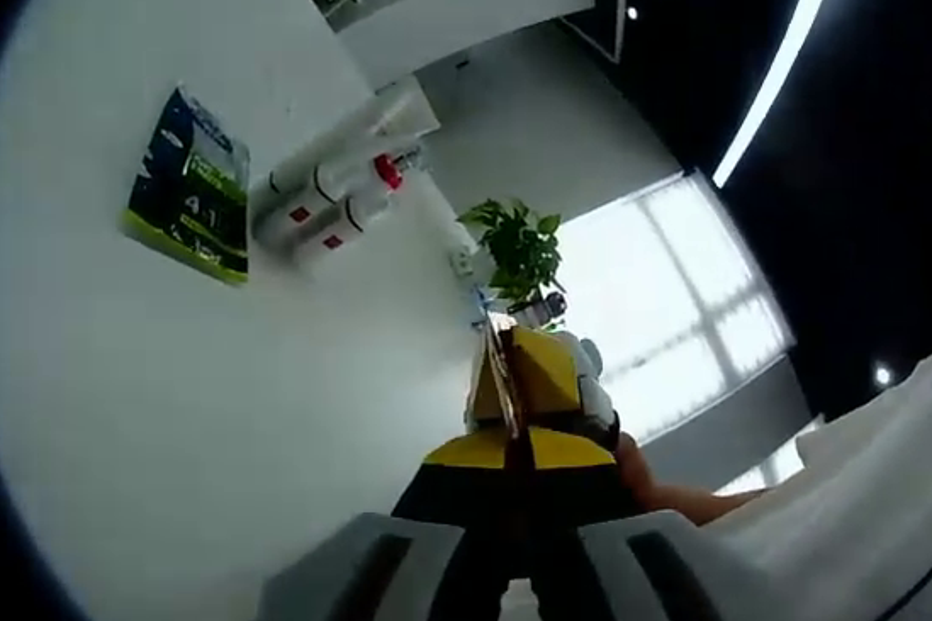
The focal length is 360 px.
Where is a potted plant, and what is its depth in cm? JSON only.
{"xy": [520, 240], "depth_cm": 112.2}
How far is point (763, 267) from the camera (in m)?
2.49
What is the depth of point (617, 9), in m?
2.41
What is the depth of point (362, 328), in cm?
38.7
